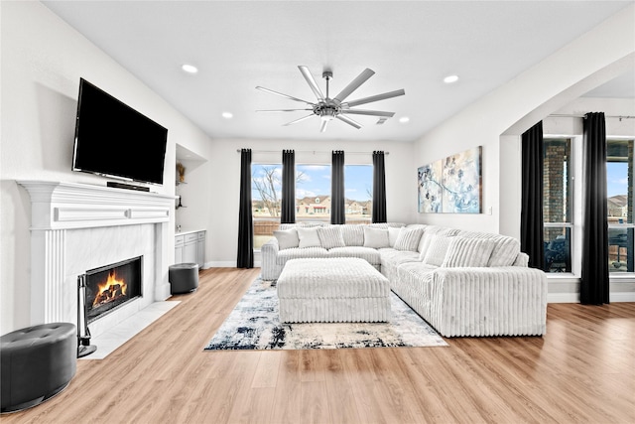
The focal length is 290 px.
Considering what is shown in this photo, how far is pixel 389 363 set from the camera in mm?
2201

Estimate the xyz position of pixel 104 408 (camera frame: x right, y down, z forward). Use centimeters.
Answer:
(-125, 115, 172)

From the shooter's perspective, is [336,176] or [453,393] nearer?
[453,393]

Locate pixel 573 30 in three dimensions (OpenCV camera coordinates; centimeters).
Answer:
(210, -149, 241)

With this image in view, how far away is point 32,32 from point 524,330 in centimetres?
458

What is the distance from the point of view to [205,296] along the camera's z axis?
400cm

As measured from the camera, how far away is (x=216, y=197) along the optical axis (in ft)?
20.0

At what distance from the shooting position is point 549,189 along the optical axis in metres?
3.95

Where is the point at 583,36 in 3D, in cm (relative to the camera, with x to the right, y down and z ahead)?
(224, -148, 247)

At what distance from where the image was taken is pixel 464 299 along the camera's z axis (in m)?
2.66

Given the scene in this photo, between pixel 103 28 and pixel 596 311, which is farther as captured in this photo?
pixel 596 311

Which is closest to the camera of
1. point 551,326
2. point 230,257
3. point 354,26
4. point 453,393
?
point 453,393

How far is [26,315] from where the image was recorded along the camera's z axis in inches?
80.0

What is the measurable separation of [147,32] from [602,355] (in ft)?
14.9

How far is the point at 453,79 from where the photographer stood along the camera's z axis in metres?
3.30

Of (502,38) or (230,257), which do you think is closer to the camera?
(502,38)

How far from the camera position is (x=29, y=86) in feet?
6.72

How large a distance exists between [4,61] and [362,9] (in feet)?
7.88

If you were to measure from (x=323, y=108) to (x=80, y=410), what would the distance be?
3023 mm

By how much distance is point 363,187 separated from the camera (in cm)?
638

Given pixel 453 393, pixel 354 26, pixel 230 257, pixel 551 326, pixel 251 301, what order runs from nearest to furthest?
pixel 453 393 < pixel 354 26 < pixel 551 326 < pixel 251 301 < pixel 230 257

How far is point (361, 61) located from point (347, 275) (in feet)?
7.03

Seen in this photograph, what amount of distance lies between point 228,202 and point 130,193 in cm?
311
